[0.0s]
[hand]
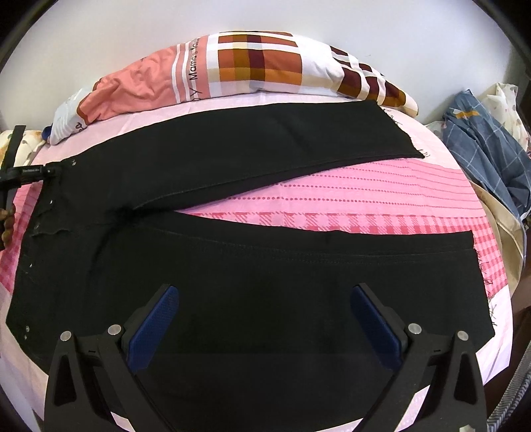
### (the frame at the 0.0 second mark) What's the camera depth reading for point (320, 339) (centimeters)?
14.7 centimetres

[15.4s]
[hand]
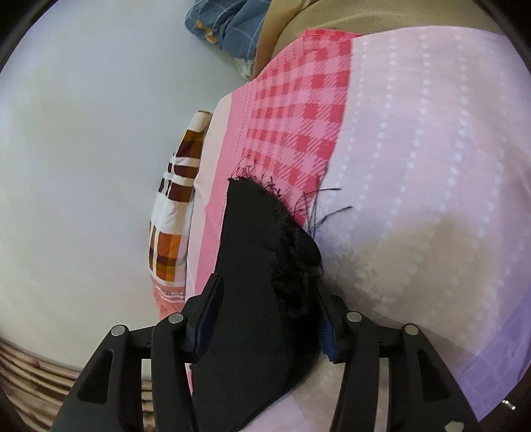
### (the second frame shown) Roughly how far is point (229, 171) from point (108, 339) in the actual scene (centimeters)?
28.0 centimetres

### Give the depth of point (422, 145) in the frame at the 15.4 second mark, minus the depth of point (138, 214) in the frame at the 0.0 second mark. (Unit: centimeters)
-12.1 centimetres

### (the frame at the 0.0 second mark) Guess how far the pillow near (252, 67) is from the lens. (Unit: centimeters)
31.1 centimetres

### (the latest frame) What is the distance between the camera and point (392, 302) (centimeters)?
8.2 centimetres

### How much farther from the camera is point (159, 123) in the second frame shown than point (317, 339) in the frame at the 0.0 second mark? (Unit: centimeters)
44.2 centimetres

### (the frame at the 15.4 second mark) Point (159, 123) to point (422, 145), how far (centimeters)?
75.8 centimetres

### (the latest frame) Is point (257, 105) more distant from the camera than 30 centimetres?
no

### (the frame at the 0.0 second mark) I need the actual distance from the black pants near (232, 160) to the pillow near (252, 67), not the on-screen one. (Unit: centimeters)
23.8 centimetres

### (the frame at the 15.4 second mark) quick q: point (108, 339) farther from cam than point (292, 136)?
no

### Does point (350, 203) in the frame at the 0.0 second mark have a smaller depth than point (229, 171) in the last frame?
yes

